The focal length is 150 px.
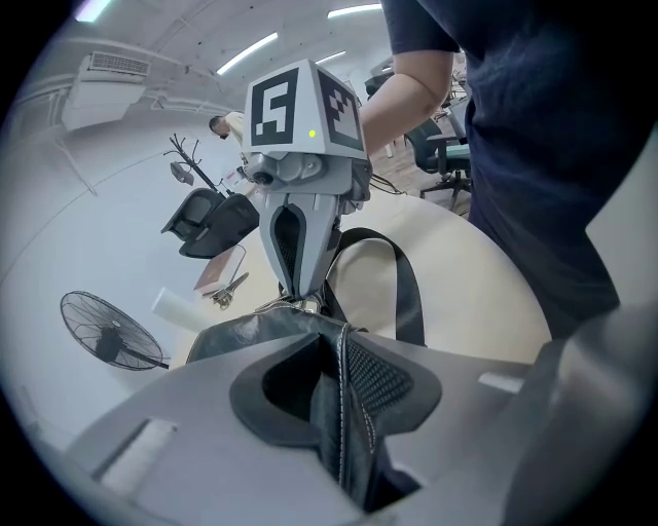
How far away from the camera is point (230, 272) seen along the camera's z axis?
44.4cm

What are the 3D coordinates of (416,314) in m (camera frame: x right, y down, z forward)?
(0.105, 0.070, 0.169)

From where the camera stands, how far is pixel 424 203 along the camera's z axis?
10.60 inches

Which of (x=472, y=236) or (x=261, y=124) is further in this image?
(x=472, y=236)

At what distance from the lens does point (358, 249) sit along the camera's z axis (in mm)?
280

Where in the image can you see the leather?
[338,360]

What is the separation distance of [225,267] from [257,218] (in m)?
0.43

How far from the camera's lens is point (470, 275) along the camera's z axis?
0.16 metres

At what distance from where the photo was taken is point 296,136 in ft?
0.27

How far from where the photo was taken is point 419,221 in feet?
0.82

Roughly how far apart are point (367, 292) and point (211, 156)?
3694 millimetres

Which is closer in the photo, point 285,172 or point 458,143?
point 285,172

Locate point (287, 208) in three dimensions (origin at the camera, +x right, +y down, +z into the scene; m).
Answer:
(-0.043, -0.049, 0.144)

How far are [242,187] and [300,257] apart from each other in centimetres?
343.1

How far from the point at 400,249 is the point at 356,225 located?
0.12 m

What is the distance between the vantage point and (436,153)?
843mm

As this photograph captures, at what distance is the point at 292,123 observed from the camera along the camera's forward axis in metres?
0.08

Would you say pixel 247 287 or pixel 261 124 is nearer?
pixel 261 124
